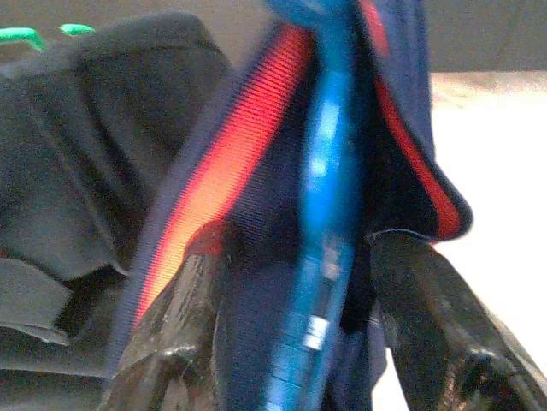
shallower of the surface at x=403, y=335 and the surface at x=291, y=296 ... the surface at x=403, y=335
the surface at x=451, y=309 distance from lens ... 63 millimetres
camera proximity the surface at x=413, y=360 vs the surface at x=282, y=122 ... the surface at x=413, y=360
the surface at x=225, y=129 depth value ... 94 millimetres
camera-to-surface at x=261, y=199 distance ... 108 millimetres
